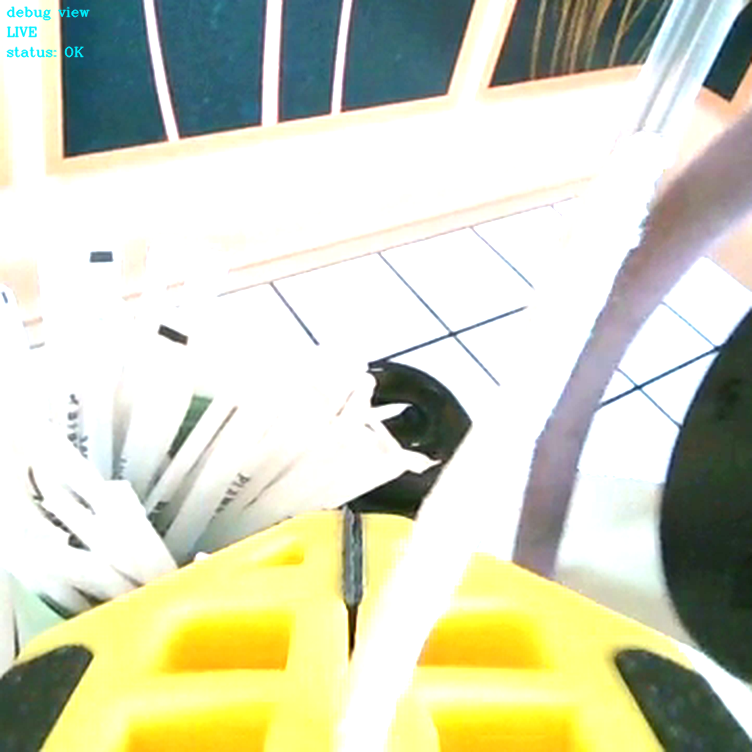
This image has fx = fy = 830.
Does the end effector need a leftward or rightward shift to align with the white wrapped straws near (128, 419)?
From what I can see, left.
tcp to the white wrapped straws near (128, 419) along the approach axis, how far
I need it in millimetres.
165 mm forward.
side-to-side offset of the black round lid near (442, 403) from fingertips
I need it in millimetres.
Best guess: 45 mm to the right.
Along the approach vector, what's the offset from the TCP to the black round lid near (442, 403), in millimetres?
252 mm or so.
